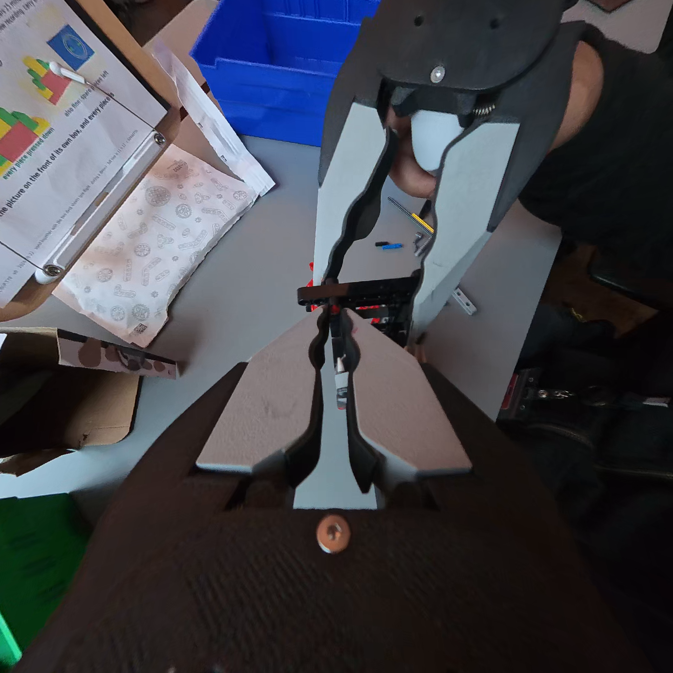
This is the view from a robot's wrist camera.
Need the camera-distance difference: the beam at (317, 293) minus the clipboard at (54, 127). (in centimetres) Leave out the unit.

-12.3

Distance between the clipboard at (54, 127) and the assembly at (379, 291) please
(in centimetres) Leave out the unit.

37.1

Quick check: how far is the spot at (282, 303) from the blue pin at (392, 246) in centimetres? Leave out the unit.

15.7

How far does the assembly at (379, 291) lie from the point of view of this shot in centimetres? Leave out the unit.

15.3

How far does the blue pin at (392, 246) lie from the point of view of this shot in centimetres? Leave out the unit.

36.0

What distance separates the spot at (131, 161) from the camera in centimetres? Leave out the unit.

31.9

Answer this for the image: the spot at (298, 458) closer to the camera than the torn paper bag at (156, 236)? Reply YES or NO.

YES

